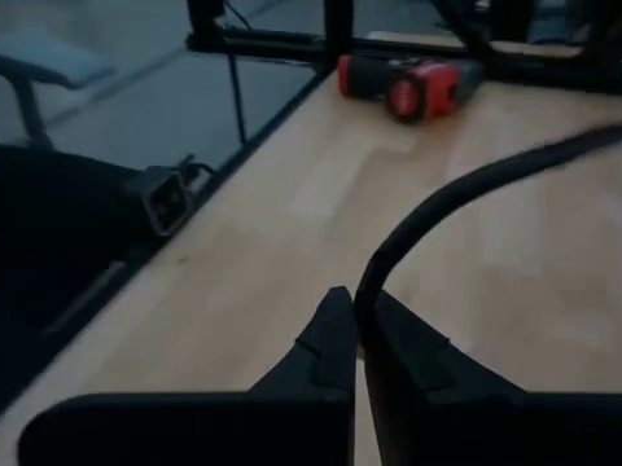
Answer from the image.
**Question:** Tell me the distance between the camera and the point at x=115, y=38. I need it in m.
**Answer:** 3.172

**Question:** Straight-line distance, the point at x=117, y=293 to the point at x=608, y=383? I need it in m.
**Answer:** 0.327

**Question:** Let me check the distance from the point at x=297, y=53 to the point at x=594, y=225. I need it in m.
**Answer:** 0.496

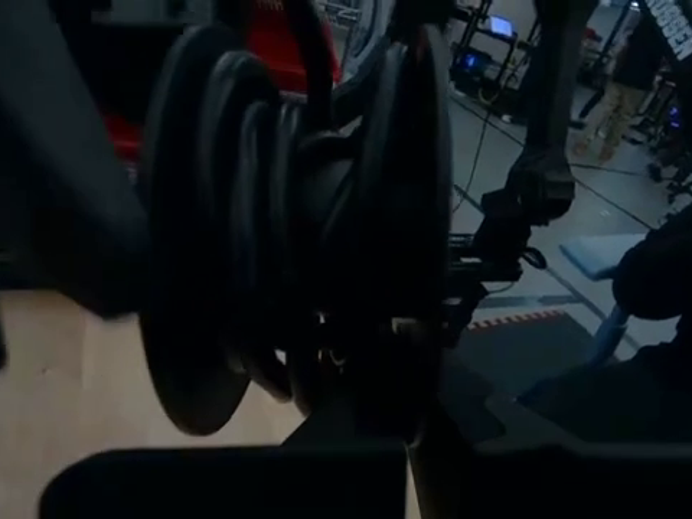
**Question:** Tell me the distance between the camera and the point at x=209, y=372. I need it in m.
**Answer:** 0.101

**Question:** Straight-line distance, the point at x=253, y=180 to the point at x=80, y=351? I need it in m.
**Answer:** 0.330

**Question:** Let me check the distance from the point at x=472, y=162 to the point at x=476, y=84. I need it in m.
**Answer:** 1.957

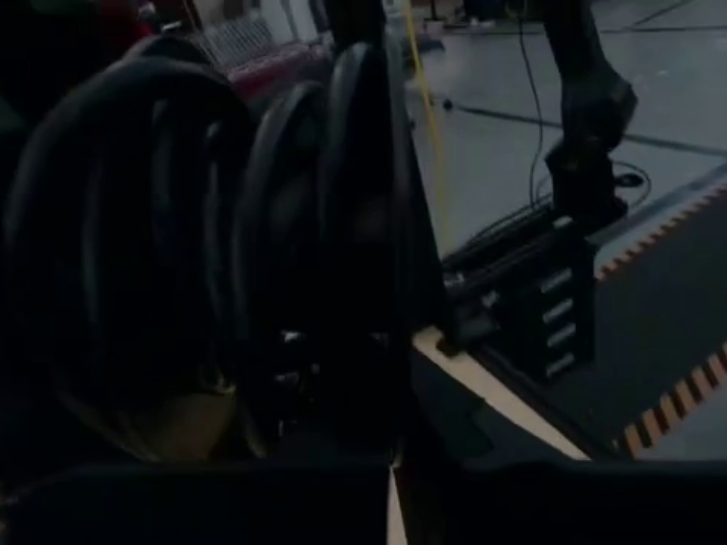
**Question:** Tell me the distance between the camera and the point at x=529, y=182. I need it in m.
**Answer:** 2.231

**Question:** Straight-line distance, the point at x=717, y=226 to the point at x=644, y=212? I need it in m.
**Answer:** 0.233

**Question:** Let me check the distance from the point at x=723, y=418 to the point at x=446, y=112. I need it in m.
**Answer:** 2.689

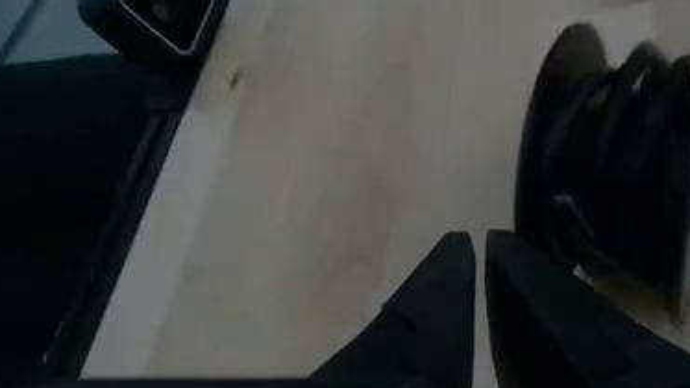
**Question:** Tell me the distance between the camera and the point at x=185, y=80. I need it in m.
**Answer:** 0.287

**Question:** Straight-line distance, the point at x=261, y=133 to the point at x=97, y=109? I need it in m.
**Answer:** 0.408

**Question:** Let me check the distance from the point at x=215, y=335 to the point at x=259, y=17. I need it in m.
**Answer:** 0.152

